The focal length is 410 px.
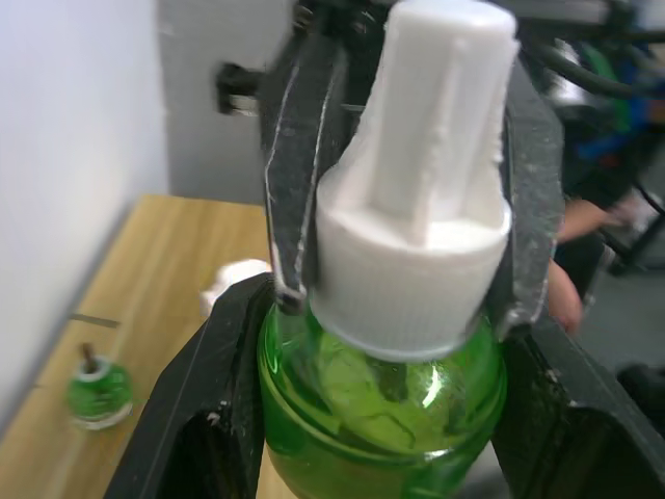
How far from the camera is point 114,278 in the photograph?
1.411 feet

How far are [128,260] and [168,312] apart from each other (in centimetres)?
9.3

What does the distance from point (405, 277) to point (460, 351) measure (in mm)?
20

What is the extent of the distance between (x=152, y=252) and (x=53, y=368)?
0.161 meters

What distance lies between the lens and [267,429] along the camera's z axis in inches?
2.74

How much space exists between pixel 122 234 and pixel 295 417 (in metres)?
0.488

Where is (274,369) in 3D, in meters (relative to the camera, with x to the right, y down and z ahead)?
(-0.009, 0.020, 0.066)

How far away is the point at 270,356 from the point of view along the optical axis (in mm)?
66

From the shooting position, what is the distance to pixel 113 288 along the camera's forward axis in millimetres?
418

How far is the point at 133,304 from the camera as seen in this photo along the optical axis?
40.7 centimetres

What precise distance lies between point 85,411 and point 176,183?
0.539m

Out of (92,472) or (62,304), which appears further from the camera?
(62,304)

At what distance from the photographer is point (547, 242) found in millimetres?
64

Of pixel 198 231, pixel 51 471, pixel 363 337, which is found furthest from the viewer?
pixel 198 231

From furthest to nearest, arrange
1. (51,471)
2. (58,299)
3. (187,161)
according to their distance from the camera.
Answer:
(187,161), (58,299), (51,471)

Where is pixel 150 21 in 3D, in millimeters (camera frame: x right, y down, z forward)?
(-256, -323, 585)

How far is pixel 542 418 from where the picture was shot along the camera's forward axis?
61 mm

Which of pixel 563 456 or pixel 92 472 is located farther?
pixel 92 472

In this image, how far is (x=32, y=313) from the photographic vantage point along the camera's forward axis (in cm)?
34.2

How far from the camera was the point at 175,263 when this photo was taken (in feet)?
1.513

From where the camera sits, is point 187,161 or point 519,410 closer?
point 519,410

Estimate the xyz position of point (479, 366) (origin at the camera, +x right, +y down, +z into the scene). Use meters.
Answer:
(0.024, 0.019, 0.064)

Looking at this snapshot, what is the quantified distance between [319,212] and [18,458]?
35.3cm
